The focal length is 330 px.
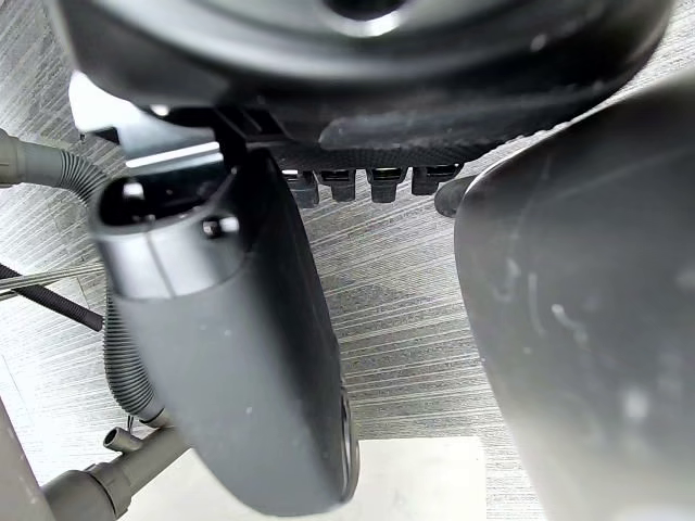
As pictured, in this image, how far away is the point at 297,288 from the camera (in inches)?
2.81

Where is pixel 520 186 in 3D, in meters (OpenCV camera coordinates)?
(0.044, -0.021, 0.087)

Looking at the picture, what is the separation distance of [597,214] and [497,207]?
0.023 m

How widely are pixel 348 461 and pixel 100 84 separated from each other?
9.8cm

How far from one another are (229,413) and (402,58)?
0.070m

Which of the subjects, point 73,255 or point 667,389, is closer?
point 667,389

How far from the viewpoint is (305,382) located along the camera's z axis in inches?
2.83

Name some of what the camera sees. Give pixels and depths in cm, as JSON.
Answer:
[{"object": "floor", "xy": [402, 315], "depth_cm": 71.6}]

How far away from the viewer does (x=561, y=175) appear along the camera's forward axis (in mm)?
79

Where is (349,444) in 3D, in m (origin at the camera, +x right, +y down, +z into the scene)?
(-0.002, 0.050, 0.091)

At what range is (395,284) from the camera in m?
0.706

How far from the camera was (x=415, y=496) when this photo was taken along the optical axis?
0.550m

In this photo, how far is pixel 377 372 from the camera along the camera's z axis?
0.769 meters

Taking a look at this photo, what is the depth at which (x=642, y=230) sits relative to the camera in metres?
0.065

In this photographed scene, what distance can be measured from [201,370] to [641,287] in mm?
87

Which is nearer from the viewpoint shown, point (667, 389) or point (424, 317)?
point (667, 389)

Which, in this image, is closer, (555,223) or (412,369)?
(555,223)

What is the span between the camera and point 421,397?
0.742m
